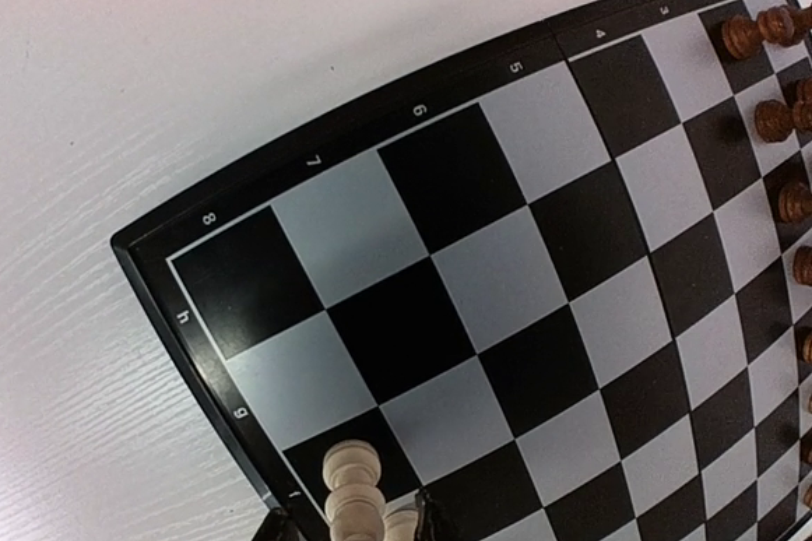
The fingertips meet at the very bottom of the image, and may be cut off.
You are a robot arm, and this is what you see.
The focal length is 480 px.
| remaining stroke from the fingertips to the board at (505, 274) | 5.6 centimetres. |
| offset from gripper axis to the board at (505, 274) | Right: 4.3 centimetres; up: 3.2 centimetres. |
